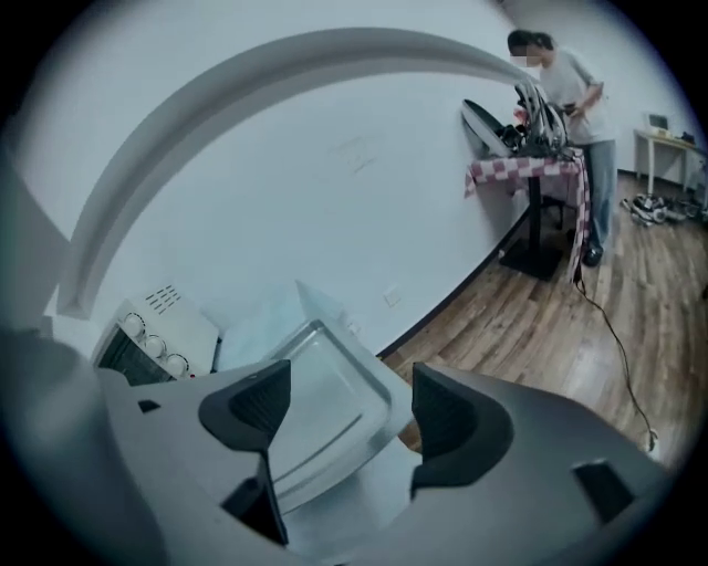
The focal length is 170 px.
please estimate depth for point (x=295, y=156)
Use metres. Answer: 0.483
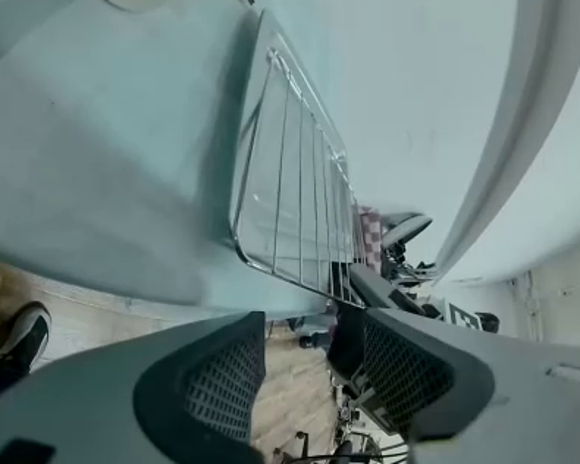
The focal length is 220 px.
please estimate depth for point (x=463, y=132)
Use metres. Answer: 0.689
